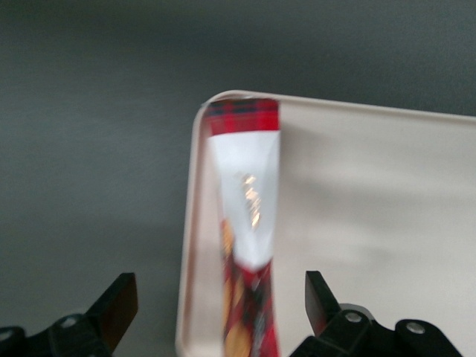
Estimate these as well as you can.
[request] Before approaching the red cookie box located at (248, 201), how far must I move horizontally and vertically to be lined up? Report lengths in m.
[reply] Right by 0.017 meters, up by 0.042 meters
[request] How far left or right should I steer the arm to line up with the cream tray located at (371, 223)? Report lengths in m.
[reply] Right by 0.133 meters
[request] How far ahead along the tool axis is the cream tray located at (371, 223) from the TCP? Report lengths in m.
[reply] 0.099 meters
